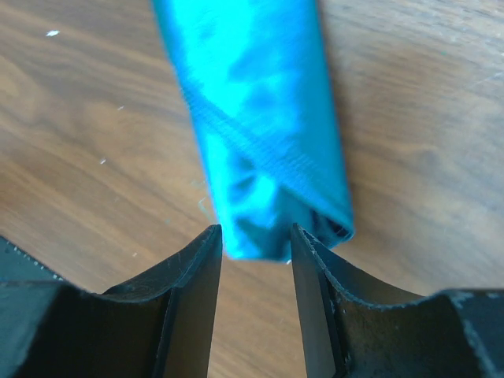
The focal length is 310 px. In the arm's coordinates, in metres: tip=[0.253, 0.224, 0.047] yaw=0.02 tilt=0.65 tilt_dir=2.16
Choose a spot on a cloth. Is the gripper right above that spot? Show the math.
Cloth: at (247, 58)
Where the gripper would land: (259, 226)
Error right in the image ≈ -0.006 m
Error up in the image ≈ 0.077 m
Image right, in the arm's axes = (cos(yaw), sin(yaw)) = (cos(0.02), sin(0.02)) = (1.000, 0.020)
Image up, in the arm's axes = (-sin(yaw), cos(yaw)) = (-0.020, 1.000)
Move = error right × image right + error up × image up = -0.006 × (1.000, 0.020) + 0.077 × (-0.020, 1.000) = (-0.008, 0.077) m
Goal = tip + move = (0.253, 0.224) + (-0.008, 0.077) = (0.245, 0.301) m
Length of the move = √((-0.008)² + 0.077²) = 0.077 m
Lined up (within 0.02 m)? 0.077 ≥ 0.02, so no
